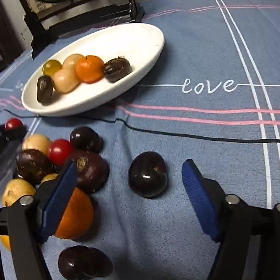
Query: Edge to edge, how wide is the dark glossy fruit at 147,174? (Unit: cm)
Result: 3.0 cm
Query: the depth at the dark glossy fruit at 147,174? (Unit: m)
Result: 0.130 m
